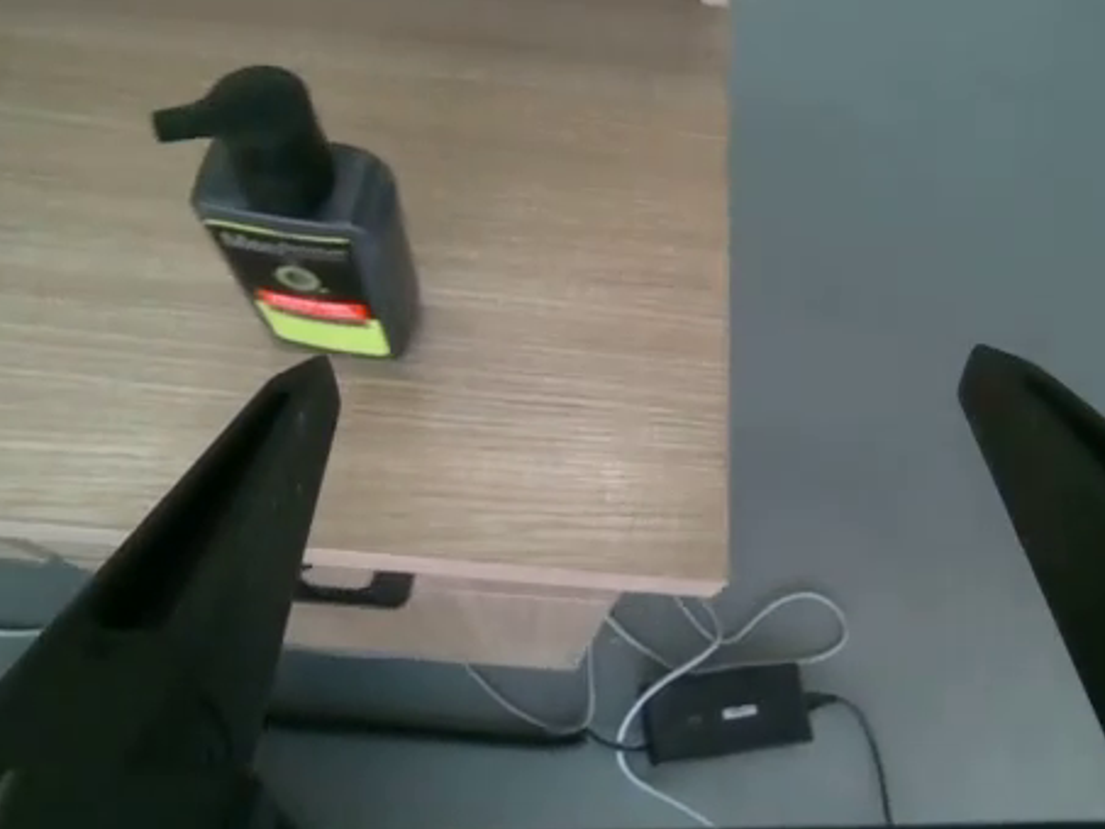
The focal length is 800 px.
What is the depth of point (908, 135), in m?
1.434
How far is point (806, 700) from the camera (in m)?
1.019
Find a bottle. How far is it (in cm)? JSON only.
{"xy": [296, 201], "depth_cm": 26.5}
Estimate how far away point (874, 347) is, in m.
1.258
